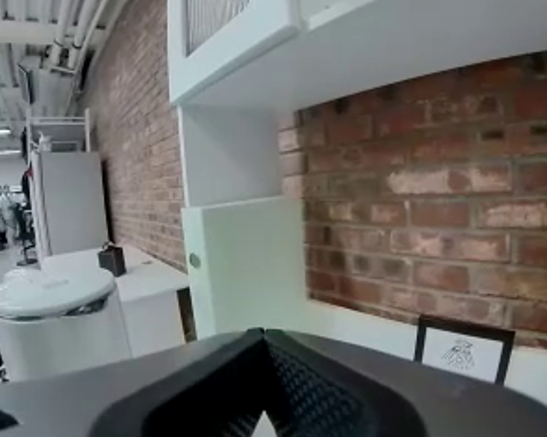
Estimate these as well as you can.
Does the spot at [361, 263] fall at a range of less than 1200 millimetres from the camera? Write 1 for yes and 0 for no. 1
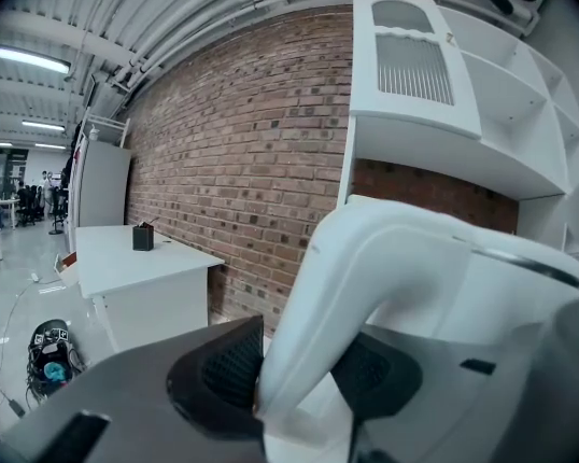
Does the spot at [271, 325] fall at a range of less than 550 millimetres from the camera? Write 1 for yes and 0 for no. 0
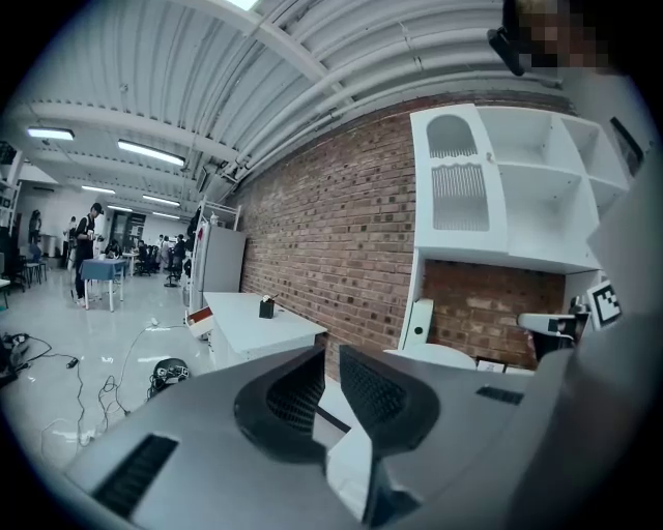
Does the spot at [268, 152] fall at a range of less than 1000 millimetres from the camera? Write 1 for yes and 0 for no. 0
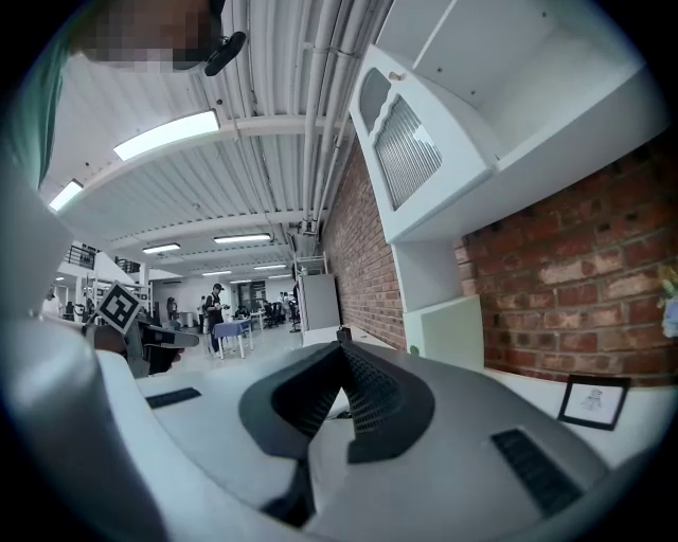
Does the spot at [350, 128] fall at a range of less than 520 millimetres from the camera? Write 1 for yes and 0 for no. 0
